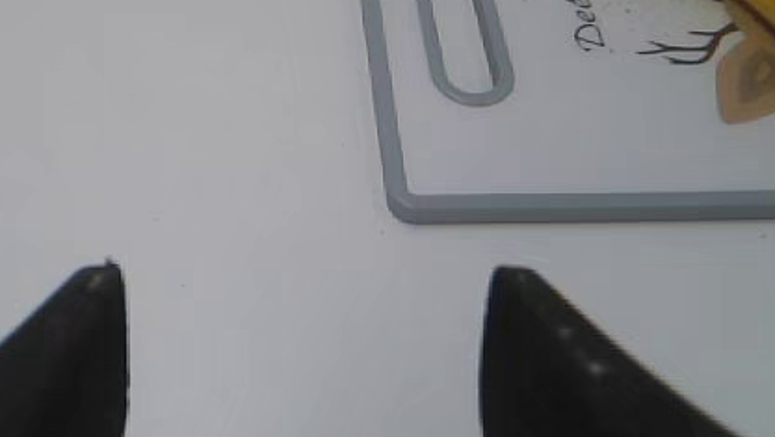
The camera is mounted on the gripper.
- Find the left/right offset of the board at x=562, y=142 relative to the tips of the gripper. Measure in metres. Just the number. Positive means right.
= 0.122
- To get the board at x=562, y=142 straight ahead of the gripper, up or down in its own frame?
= down
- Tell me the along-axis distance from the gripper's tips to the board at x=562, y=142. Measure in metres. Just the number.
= 0.283
